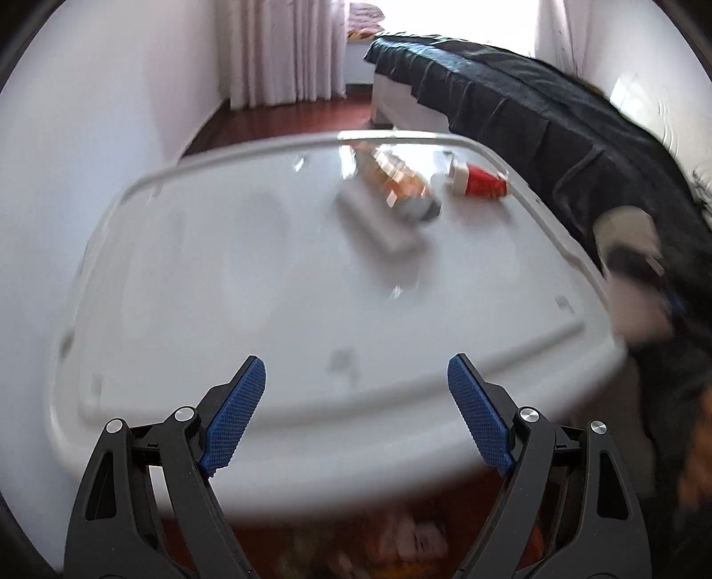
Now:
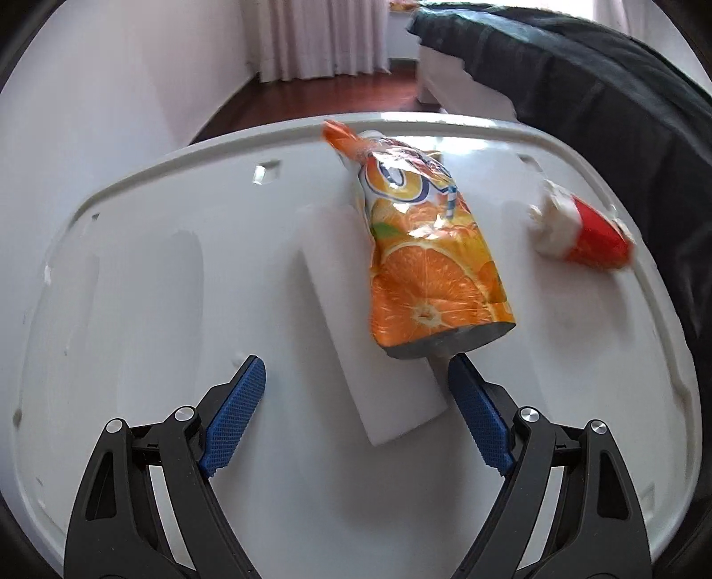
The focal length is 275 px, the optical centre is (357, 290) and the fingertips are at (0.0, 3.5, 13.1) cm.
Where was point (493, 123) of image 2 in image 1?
[434, 135]
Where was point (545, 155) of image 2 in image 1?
[464, 150]
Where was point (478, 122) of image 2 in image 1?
[422, 134]
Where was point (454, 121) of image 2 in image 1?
[404, 135]
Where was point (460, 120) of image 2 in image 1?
[408, 134]
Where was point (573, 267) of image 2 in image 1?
[473, 198]
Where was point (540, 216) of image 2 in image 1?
[449, 176]
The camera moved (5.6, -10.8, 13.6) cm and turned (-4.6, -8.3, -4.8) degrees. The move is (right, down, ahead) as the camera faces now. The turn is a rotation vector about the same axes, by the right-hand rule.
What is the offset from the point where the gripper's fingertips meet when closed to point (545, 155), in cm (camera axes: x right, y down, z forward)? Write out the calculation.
Match in image 1: (464, 150)
Lens distortion: large, but it has little effect on this depth
With the camera's turn undone = (464, 150) rotated by (4.6, 8.3, 4.8) degrees = (534, 121)
Parallax in y = 121 − 155 = -34 px
Pixels from centre = 121 − 290 = -169 px
Depth = (focal length × move down − pixels from centre × move ahead) ÷ parallax = (275 × (-10.8) − (-169) × 13.6) ÷ (-34) = (-2970 − (-2298.4)) ÷ (-34) = -671.6 ÷ (-34) = 19.8 cm
Right of the camera ≈ 18.4 cm
Down from the camera ≈ -13.3 cm
From the fingertips = (right, down, depth) − fingertips = (18.4, -13.3, 19.8) − (0.0, 3.5, 13.1) = (18.4, -16.8, 6.7) cm
Is that point where the fingertips would close? no
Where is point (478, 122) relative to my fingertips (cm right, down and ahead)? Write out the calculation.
Match in image 1: (422, 134)
Lens distortion: too large to triangulate
Depth ≈ 21.7 cm
Right of the camera ≈ 12.0 cm
Down from the camera ≈ -16.8 cm
From the fingertips = (right, down, depth) − fingertips = (12.0, -16.8, 21.7) − (0.0, 3.5, 13.1) = (12.0, -20.3, 8.6) cm
Is that point where the fingertips would close? no
